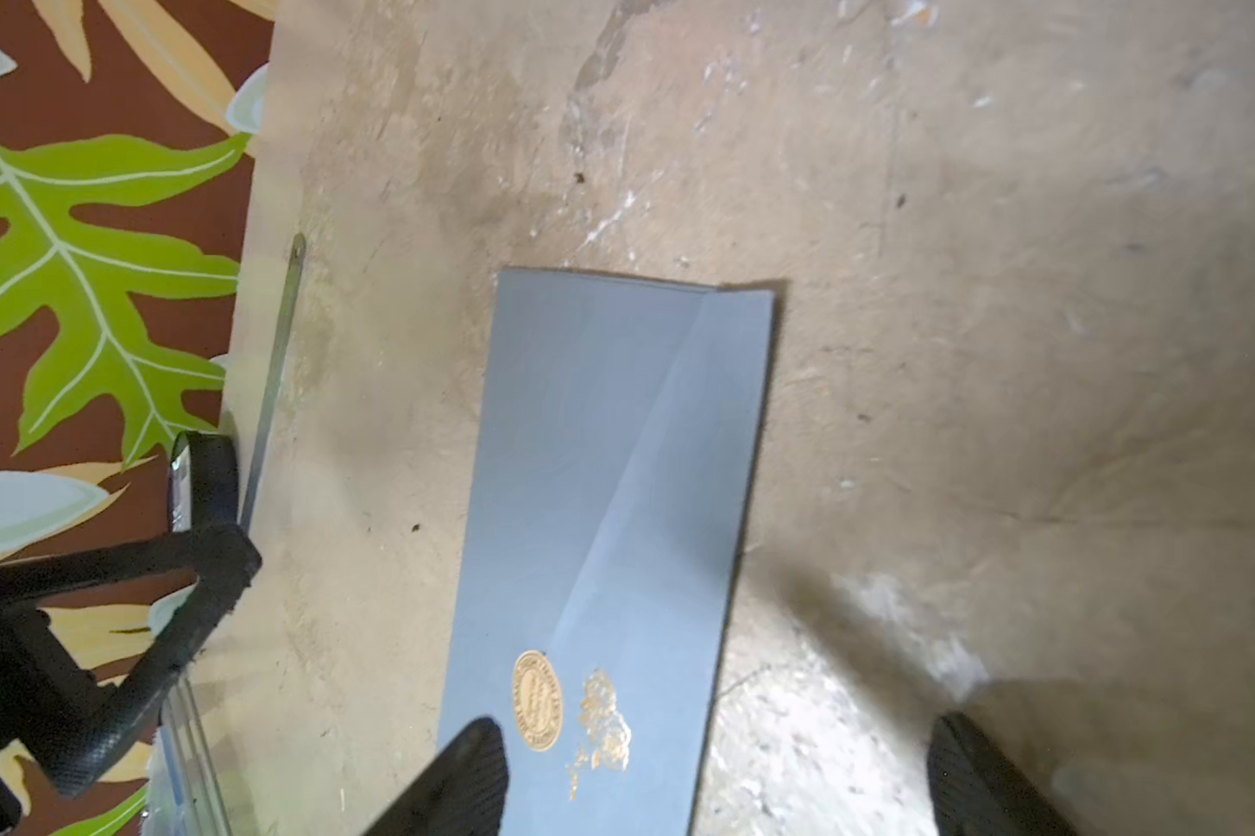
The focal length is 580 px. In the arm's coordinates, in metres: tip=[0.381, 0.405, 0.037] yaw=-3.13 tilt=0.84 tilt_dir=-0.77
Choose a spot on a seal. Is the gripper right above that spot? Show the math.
Seal: pixel (538, 701)
Spot straight below the gripper: (797, 703)
Error right in the image ≈ -0.085 m
Error up in the image ≈ -0.019 m
Image right, in the arm's axes = (cos(yaw), sin(yaw)) = (cos(-3.13), sin(-3.13)) = (-1.000, -0.012)
Image up, in the arm's axes = (-sin(yaw), cos(yaw)) = (0.012, -1.000)
Move = error right × image right + error up × image up = -0.085 × (-1.000, -0.012) + (-0.019) × (0.012, -1.000) = (0.085, 0.020) m
New position = tip + move = (0.381, 0.405) + (0.085, 0.020) = (0.466, 0.425) m
Distance to move = √(0.085² + 0.020²) = 0.087 m
Lined up (within 0.02 m)? 0.087 ≥ 0.02, so no
